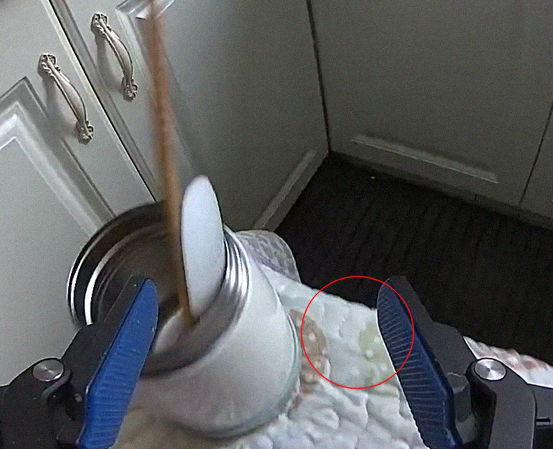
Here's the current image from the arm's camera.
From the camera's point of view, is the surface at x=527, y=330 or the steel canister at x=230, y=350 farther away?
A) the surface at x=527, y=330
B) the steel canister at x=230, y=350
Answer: A
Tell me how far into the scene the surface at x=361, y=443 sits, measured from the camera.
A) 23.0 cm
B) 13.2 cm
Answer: A
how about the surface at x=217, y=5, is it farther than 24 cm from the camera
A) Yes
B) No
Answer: A
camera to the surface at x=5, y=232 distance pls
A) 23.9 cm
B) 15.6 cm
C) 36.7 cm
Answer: C
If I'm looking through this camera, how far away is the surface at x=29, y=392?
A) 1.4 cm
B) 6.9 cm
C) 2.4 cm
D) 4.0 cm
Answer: B
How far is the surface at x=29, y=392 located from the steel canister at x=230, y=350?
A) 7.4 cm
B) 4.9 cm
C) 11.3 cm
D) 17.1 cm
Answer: C
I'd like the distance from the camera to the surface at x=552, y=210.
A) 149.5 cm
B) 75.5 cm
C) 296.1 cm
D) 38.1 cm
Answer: B
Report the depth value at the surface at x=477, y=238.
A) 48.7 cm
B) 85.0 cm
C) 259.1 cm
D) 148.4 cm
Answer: B
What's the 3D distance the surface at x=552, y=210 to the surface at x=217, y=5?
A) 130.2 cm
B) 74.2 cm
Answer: B
